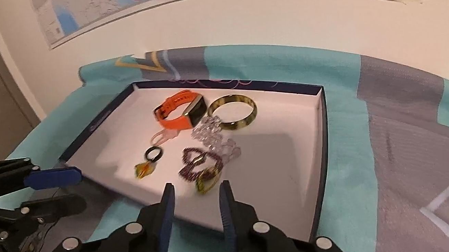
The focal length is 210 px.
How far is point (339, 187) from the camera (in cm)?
15.1
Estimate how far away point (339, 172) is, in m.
0.161
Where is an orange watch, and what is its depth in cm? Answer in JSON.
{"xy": [195, 111], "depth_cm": 25.6}
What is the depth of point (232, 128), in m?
0.237
